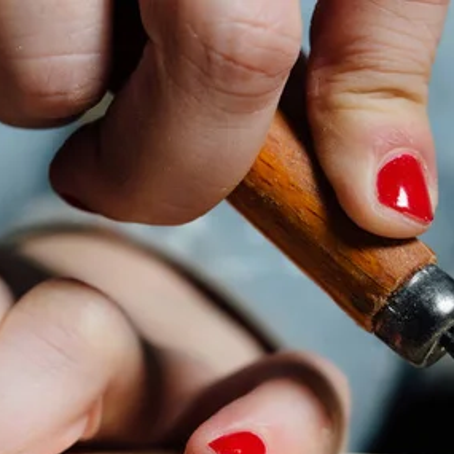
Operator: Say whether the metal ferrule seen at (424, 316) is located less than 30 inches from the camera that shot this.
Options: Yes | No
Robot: Yes
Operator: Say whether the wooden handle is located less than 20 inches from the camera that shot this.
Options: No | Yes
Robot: Yes
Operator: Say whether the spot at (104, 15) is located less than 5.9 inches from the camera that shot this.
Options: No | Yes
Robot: No
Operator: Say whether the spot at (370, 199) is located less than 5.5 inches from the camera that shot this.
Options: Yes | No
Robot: No
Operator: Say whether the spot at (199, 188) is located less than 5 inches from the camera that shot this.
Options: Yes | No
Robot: No
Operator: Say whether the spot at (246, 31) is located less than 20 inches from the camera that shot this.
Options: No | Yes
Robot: Yes
